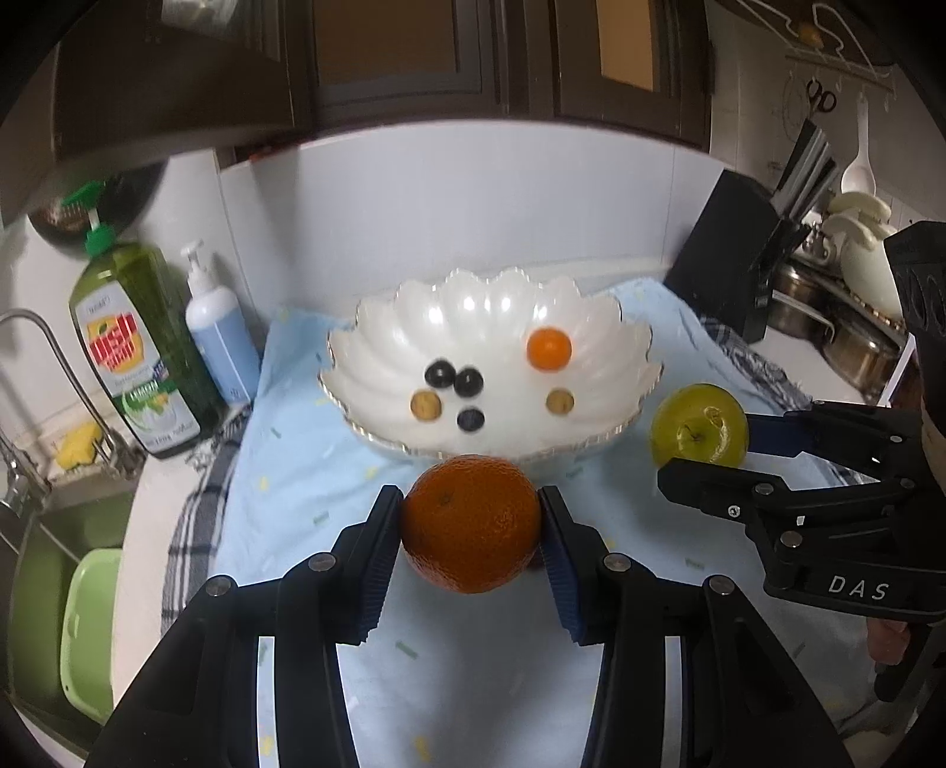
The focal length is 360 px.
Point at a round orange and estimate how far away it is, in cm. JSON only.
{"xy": [471, 518], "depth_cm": 9.8}
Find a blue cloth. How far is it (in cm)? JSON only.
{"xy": [458, 681], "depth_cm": 15.7}
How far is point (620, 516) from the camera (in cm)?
23.2
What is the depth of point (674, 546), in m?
0.21
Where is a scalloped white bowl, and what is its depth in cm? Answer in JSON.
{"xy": [467, 321], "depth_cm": 39.9}
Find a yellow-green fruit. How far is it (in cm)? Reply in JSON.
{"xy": [701, 422], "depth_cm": 12.3}
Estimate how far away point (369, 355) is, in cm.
33.8
